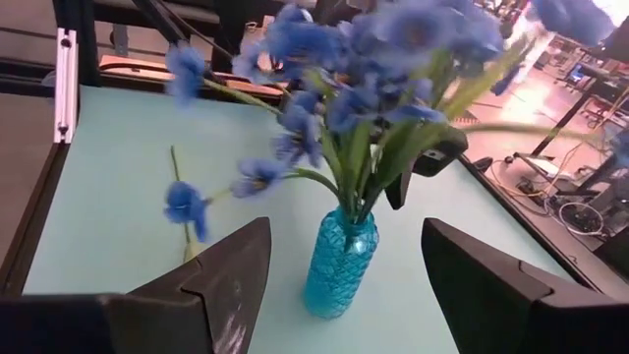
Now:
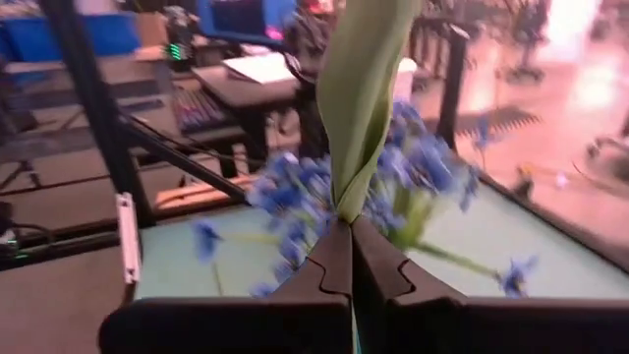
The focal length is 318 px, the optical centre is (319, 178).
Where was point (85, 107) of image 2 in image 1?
out of view
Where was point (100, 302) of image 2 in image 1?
[13, 154]
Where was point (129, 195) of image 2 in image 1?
[74, 33]
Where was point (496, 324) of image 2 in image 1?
on the gripper
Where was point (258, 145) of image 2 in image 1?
[232, 44]
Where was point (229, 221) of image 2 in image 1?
[193, 111]
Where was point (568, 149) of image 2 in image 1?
[491, 154]
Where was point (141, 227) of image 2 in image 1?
[82, 83]
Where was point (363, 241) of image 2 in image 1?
on the gripper
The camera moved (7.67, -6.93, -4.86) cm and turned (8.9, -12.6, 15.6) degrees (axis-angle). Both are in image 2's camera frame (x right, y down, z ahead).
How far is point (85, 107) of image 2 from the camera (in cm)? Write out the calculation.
Match in image 1: out of view, so can't triangulate
Depth ≈ 47.1 cm
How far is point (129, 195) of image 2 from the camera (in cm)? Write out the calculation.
Match in image 1: (74, 33)
Lens distortion: small
Without the rotation = (74, 33) rotated by (-8.9, 12.6, -15.6) degrees = (159, 153)
Parallax in y = 153 - 195 = -42 px
Pixels from centre = 153 - 178 = -25 px
Depth = (focal length · move down - pixels from centre · move ahead) / parallax = (318 · (-6.93) - (-25) · (-4.86)) / (-42) = (-2203.74 - 121.5) / (-42) = -2325.24 / (-42) = 55.4 cm
